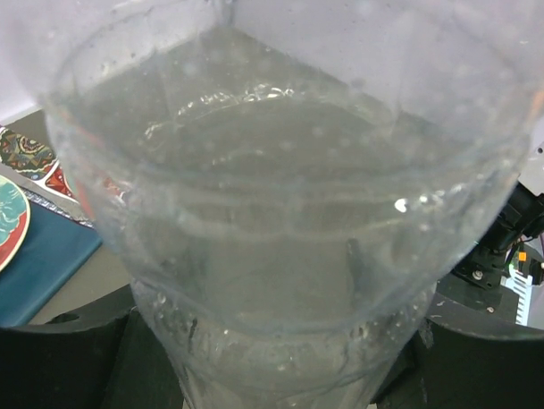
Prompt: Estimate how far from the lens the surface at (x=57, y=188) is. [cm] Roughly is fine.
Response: 51 cm.

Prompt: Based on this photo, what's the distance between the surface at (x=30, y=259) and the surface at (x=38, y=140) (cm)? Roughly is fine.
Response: 23 cm.

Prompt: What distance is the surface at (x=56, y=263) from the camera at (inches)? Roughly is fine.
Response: 17 in.

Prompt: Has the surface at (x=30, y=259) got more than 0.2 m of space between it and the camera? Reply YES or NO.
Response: YES.

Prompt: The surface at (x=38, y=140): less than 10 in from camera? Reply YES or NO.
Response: NO.

